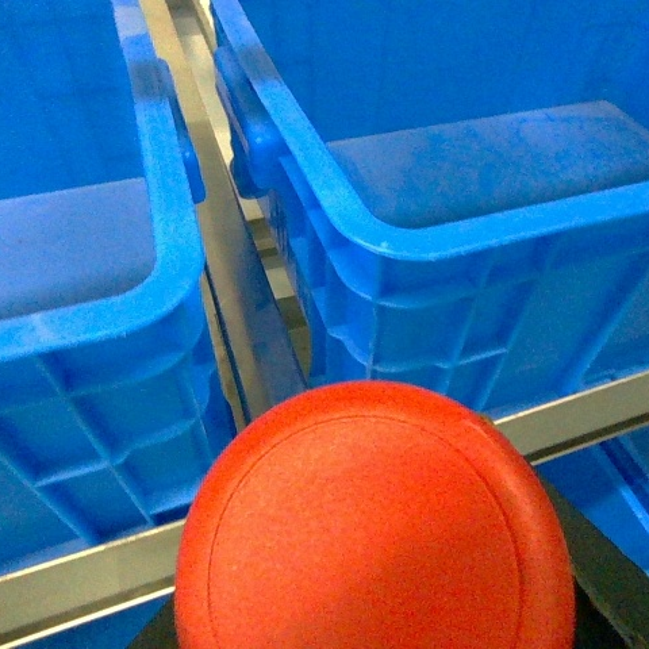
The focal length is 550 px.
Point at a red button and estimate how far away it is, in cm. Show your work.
Pixel: (373, 526)
Opposite edges: (189, 515), (555, 515)
Apparent size = 555 - 189 = 366 px
Real size: about 4.4 cm
Depth = focal length * real size / apparent size = 550 * 4.4 / 366 = 6.6 cm
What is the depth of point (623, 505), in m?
0.71
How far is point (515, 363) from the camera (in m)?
0.27
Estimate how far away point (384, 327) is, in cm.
21.5
